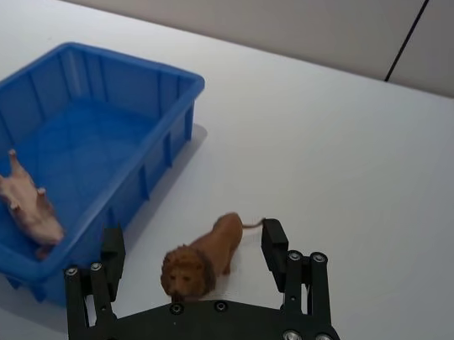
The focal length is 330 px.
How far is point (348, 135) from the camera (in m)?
0.39
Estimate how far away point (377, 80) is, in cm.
49.4
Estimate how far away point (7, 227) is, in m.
0.28
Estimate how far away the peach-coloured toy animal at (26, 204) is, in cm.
26.1
